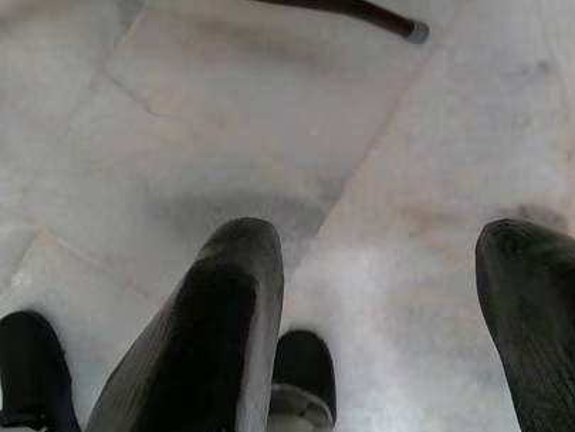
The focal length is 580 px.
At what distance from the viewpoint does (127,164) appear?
2.200 feet

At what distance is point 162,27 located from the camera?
69.0 cm

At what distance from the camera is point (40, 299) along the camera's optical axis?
65.6 cm

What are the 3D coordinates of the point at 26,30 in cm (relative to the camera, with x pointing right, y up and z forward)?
(-32.1, 22.8, 70.0)

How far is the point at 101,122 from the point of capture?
0.679 m

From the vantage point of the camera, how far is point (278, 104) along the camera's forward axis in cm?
67.1

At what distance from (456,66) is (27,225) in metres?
0.535

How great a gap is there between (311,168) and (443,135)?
0.518 feet

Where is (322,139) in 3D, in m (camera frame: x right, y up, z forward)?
(0.042, 0.088, 0.664)

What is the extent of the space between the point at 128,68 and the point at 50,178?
0.521 ft

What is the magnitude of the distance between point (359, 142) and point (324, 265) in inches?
5.78

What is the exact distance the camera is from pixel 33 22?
701 millimetres

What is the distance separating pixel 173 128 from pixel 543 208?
436 mm

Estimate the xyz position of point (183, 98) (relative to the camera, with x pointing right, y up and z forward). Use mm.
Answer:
(-123, 139, 677)

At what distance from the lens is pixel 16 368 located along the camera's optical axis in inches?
23.81

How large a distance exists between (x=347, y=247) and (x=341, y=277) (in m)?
0.034

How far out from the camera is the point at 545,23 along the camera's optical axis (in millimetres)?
672

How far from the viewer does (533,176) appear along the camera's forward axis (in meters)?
0.650
